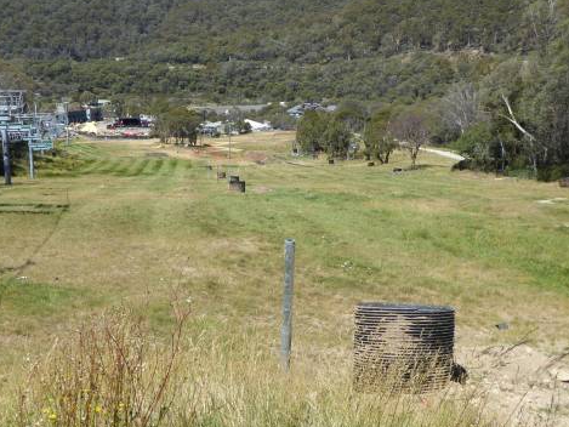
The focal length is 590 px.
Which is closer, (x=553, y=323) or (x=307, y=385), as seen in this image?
(x=307, y=385)

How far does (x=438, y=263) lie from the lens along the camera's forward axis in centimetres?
1545

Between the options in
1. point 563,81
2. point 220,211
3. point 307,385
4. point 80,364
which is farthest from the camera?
point 563,81

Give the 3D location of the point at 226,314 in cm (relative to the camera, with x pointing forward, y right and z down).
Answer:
(1018, -103, 177)

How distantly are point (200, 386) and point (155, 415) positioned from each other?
1.94 ft

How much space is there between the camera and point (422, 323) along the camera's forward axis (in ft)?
23.5

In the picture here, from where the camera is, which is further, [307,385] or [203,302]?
[203,302]

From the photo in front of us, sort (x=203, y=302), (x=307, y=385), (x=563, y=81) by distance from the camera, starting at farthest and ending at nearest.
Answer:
(x=563, y=81), (x=203, y=302), (x=307, y=385)

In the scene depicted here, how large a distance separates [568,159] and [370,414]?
160ft

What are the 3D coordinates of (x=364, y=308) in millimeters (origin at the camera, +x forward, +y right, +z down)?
(6983, 908, 1108)

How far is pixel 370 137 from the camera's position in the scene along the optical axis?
67.3 metres

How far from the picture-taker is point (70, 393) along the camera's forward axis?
2.45 m

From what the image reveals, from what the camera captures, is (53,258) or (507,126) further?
(507,126)

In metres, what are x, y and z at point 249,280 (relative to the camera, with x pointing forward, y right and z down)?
(12.70, -0.78, 1.46)

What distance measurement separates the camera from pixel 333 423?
296cm

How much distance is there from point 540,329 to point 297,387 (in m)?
8.15

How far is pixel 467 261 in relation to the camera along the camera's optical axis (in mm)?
15916

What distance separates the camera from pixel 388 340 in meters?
6.97

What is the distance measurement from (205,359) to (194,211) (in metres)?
17.3

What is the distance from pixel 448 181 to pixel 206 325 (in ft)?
115

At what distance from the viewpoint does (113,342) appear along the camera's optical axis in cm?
285

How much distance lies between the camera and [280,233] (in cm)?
1831

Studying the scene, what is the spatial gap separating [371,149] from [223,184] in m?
34.1
